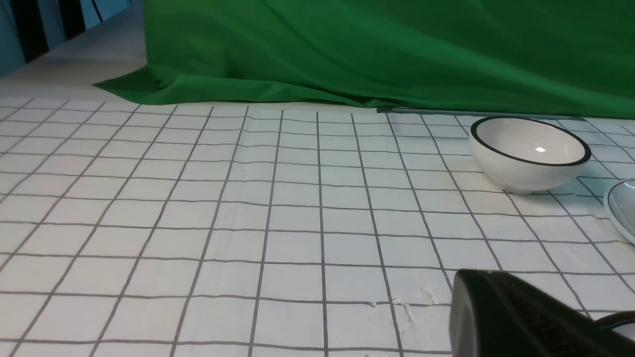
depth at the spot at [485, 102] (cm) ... 64
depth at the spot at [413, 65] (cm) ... 62
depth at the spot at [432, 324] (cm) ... 31
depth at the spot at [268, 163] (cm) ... 48
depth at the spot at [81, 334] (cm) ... 28
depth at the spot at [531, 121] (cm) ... 49
